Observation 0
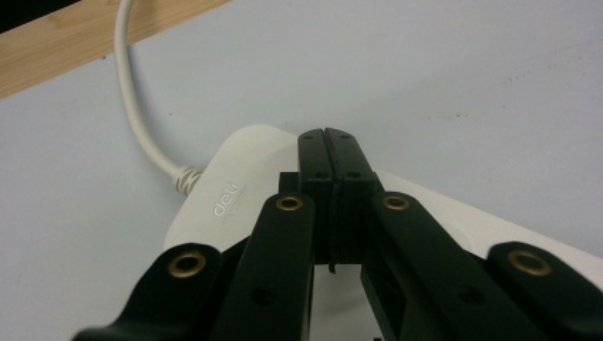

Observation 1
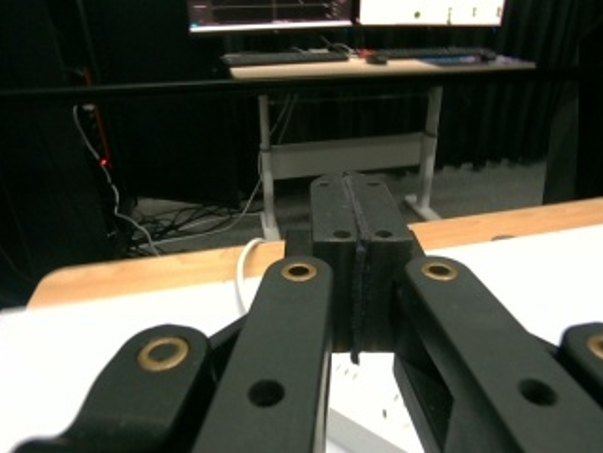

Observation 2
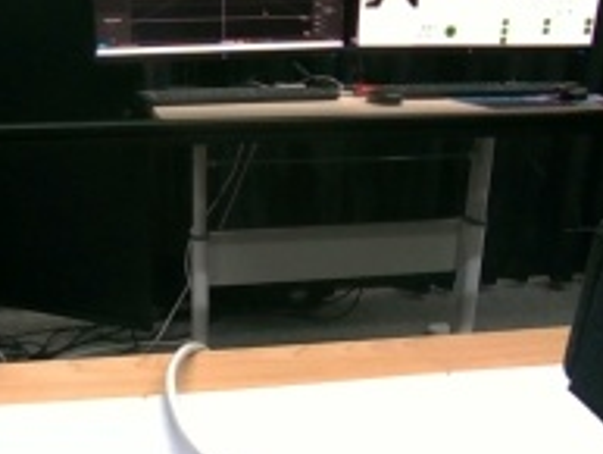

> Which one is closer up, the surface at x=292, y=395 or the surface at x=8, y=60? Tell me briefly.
The surface at x=292, y=395 is nearer.
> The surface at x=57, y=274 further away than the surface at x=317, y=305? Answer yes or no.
No
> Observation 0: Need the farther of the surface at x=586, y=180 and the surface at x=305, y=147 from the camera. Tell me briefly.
Farther: the surface at x=586, y=180
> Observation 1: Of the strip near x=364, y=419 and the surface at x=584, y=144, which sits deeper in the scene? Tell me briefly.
Looks like the surface at x=584, y=144.
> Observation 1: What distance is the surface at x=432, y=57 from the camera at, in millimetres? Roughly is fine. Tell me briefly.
About 1569 millimetres.
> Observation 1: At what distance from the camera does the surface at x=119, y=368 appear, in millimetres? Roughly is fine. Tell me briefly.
Estimated at 57 millimetres.
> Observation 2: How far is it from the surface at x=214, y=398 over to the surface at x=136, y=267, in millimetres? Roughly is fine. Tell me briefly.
Looks like 1754 millimetres.
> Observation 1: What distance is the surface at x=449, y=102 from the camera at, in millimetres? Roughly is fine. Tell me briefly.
Its depth is about 2541 millimetres.
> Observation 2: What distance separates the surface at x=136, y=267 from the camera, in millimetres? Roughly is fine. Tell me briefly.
Approximately 2117 millimetres.
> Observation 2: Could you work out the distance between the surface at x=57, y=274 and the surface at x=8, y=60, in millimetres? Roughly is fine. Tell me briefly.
Roughly 702 millimetres.
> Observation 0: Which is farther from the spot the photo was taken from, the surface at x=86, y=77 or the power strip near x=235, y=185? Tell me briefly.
The surface at x=86, y=77 is more distant.
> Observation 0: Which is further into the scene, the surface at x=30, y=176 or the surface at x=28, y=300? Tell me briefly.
The surface at x=30, y=176 is further away.
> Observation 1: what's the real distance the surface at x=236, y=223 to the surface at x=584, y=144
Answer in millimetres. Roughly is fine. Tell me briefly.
They're about 1566 millimetres apart.
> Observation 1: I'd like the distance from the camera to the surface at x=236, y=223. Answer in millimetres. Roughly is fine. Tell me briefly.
It's roughly 2173 millimetres from the lens.
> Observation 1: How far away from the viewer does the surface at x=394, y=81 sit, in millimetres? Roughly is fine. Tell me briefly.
I'd say 1191 millimetres.
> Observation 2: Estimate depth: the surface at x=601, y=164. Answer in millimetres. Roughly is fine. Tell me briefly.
It's about 2795 millimetres away.
